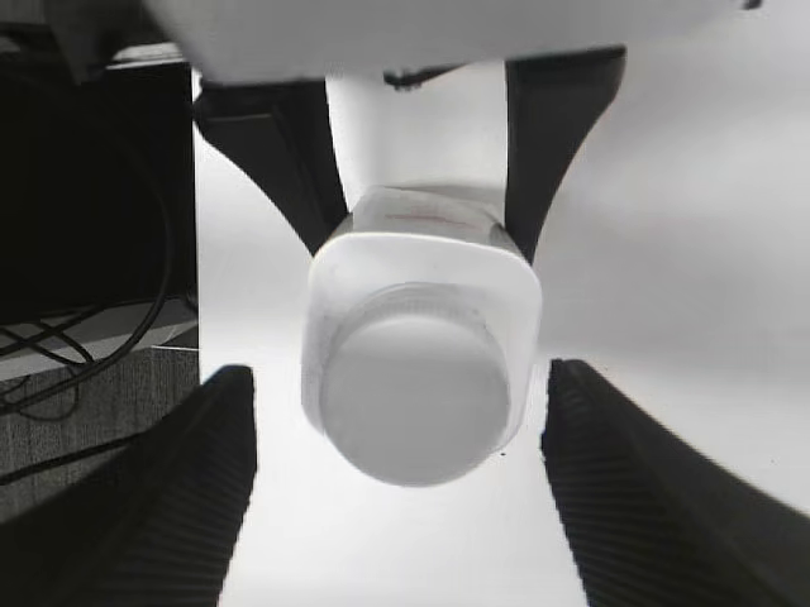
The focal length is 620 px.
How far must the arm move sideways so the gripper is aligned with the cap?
Right: 0.2 cm.
